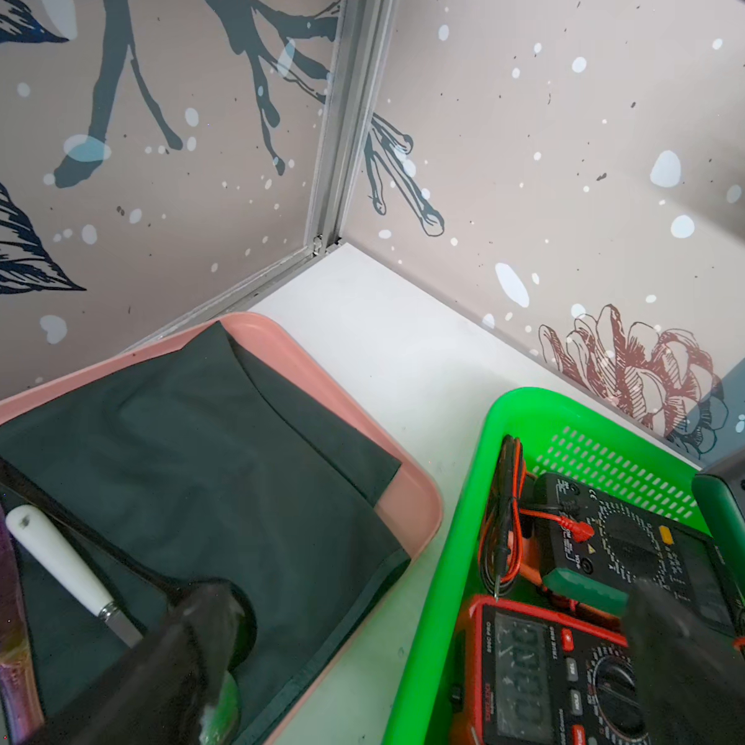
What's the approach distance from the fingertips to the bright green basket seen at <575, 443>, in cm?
23.1
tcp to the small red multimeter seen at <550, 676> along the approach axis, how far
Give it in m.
0.083
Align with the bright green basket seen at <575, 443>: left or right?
right
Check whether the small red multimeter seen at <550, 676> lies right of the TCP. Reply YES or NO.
YES
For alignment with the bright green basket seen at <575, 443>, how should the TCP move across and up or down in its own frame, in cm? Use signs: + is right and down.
12.6, 13.2
